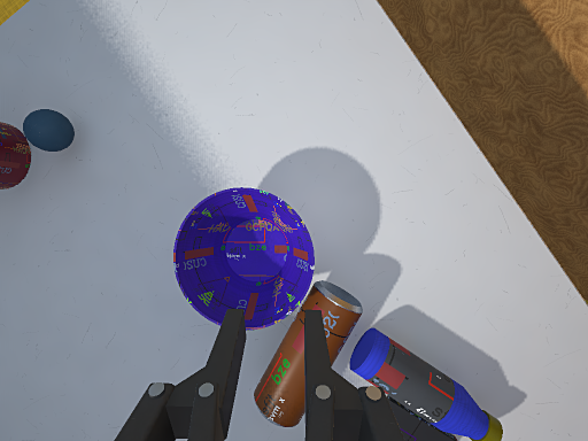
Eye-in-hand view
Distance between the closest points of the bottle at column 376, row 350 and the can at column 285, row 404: 17 mm
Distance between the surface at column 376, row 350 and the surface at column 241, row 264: 156 mm
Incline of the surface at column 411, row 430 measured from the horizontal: 0 degrees
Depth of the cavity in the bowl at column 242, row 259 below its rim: 57 mm
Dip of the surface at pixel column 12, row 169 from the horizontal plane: 90 degrees
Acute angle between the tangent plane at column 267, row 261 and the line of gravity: 90 degrees
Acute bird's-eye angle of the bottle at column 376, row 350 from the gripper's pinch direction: 32 degrees
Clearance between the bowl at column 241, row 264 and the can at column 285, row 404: 16 mm
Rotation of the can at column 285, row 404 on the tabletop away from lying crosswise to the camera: 62 degrees
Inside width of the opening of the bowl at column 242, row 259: 122 mm
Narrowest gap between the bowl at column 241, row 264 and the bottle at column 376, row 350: 81 mm
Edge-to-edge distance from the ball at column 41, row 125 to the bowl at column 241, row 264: 168 mm
